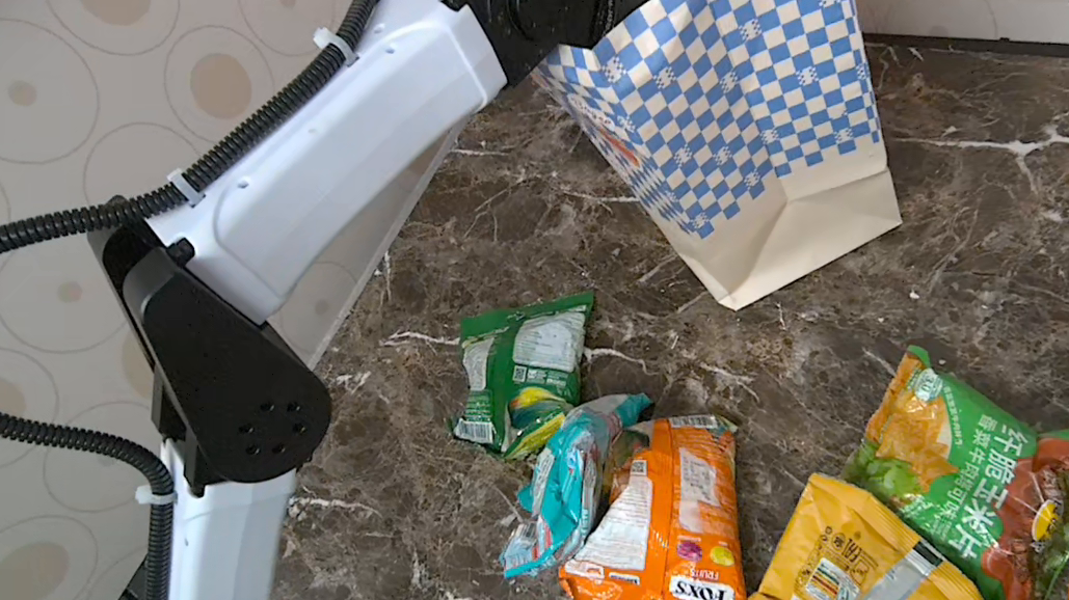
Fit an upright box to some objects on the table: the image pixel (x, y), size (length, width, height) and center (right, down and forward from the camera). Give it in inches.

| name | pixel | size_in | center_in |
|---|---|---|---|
| blue snack bag | [562, 496] | [5.8, 2.6, 4.0] | [1.6, 5.3, 20.2] |

